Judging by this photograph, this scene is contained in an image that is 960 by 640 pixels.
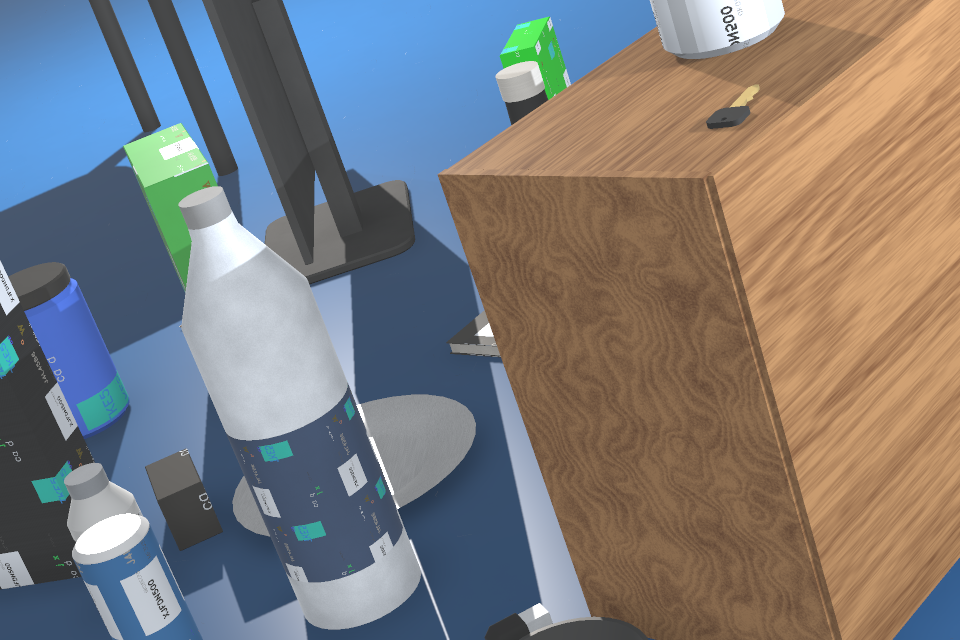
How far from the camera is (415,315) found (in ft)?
5.359

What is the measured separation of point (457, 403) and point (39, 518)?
0.342 metres

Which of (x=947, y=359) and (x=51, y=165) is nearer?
(x=947, y=359)

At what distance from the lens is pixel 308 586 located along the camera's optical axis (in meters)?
1.174

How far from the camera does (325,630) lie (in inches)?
46.74

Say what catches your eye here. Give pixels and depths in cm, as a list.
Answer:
- box (183, 499): 134.4 cm
- plug (519, 624): 108.8 cm

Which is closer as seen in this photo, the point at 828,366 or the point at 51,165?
the point at 828,366

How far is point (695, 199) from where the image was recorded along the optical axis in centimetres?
85.0

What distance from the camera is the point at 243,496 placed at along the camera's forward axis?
137.6 centimetres

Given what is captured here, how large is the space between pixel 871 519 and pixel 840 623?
0.061 metres

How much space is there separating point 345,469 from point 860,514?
35.3 centimetres

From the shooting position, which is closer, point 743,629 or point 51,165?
point 743,629

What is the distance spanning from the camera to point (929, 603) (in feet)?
3.308

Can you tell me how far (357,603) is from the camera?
1172 millimetres

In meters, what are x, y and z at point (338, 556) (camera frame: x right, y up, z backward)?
(-0.095, -0.159, -1.157)

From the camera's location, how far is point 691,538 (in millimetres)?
987

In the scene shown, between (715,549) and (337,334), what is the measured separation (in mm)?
735

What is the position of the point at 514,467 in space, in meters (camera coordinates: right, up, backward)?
(0.026, -0.112, -1.309)
